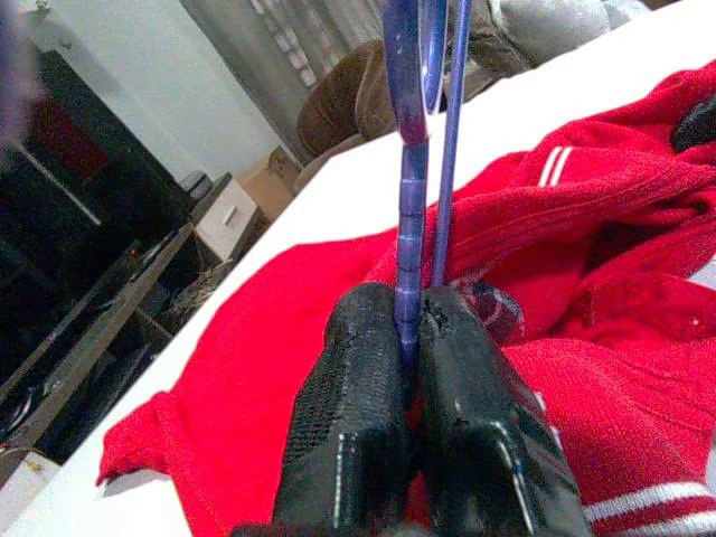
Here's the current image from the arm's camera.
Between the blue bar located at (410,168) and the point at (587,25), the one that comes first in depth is the blue bar located at (410,168).
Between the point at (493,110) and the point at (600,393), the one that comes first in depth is the point at (600,393).
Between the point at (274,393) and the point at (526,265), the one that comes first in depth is the point at (526,265).
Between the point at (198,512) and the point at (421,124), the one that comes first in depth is the point at (421,124).
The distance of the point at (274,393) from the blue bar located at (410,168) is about 31.4cm.
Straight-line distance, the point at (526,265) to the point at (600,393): 9.0cm.
